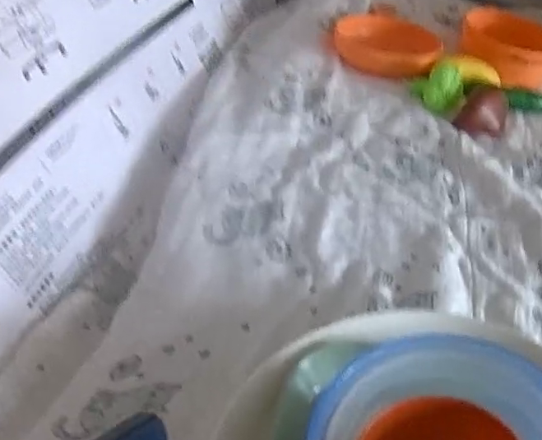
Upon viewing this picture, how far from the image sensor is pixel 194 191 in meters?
0.364

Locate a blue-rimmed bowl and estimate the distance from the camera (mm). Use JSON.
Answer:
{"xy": [344, 401], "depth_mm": 206}

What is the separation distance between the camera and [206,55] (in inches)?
19.86

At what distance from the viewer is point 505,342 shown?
262 millimetres

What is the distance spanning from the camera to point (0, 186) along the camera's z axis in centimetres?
31.0

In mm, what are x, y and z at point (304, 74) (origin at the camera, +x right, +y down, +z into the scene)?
(24, -114, 468)

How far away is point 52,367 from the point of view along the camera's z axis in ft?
0.936

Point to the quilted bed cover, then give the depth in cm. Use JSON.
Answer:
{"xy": [434, 204], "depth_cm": 36.4}

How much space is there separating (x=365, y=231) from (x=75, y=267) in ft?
0.548

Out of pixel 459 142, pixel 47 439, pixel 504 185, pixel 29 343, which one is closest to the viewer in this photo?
pixel 47 439

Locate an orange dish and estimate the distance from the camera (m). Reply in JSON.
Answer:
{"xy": [386, 44], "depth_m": 0.504}

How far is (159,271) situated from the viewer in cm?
32.1

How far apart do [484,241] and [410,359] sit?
150mm

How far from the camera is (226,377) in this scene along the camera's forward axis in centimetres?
27.5

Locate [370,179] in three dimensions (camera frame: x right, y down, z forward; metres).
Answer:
(0.062, -0.026, 0.380)

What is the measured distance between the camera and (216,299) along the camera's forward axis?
0.307 meters

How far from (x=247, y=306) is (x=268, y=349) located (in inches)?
1.10

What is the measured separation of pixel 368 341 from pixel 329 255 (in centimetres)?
7.2

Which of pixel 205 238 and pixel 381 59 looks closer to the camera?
pixel 205 238

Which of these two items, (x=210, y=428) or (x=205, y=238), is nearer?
(x=210, y=428)
